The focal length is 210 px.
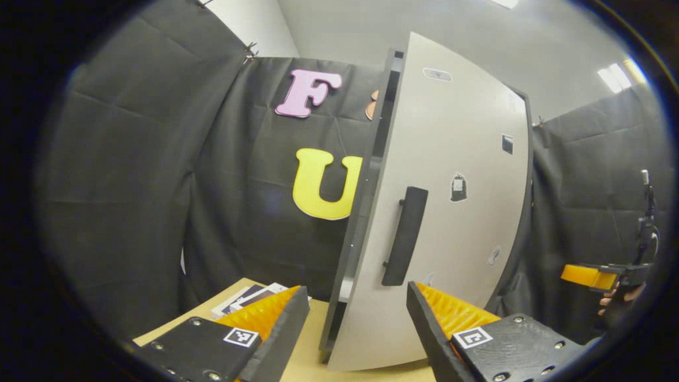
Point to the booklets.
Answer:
[247, 295]

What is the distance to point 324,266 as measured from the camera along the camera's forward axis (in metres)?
0.73

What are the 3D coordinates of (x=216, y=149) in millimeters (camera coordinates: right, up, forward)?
(-530, 196, 773)

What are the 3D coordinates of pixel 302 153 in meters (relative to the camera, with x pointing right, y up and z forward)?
(-0.138, 0.156, 0.756)

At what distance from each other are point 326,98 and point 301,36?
225.1 centimetres

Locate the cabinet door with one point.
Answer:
[444,212]

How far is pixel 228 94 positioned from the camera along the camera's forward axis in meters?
0.81

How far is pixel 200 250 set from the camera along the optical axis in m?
0.73

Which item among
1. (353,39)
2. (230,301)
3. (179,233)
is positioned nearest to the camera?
(230,301)

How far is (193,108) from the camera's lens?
77.5 centimetres

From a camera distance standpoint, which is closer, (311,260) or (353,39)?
(311,260)

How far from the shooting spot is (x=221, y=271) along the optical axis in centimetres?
72.7

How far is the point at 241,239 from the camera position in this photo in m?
0.74

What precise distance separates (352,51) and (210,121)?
7.042 ft

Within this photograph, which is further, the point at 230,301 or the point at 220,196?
the point at 220,196

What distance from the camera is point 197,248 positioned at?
73.0cm

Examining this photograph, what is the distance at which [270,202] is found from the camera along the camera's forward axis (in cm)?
75.2

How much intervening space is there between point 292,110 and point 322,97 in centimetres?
14.0
